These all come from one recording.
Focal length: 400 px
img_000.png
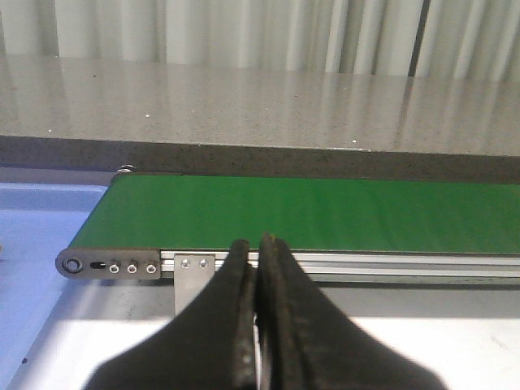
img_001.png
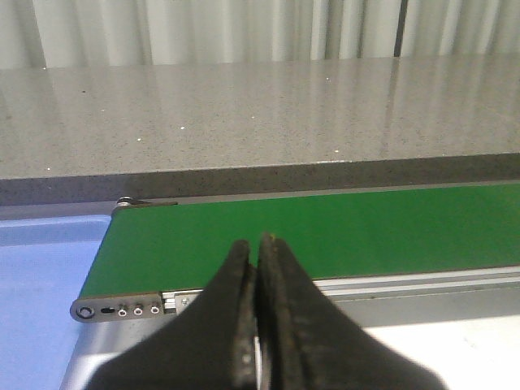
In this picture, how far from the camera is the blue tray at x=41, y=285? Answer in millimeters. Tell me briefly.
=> 473 millimeters, roughly.
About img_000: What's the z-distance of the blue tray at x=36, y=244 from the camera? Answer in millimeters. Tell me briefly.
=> Roughly 440 millimeters.
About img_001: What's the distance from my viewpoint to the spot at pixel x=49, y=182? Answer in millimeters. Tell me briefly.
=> I'd say 519 millimeters.
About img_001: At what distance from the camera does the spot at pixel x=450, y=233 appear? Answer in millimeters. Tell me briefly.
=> It's 431 millimeters away.
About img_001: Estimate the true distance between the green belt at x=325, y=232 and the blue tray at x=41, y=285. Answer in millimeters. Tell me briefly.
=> Around 338 millimeters, point to point.
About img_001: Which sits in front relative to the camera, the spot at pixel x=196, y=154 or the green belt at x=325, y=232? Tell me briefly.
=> The green belt at x=325, y=232 is the nearer one.
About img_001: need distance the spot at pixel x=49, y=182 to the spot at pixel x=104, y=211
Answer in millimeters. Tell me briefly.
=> Somewhere around 77 millimeters.
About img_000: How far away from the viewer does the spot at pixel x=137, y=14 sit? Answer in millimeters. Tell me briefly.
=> Maybe 1023 millimeters.
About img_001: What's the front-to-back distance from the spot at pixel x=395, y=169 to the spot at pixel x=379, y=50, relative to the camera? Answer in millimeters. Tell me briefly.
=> Close to 575 millimeters.
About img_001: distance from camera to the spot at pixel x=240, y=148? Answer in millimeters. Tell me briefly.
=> The depth is 584 millimeters.
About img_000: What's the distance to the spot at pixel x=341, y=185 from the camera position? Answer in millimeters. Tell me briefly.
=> The spot at pixel x=341, y=185 sits about 457 millimeters away.
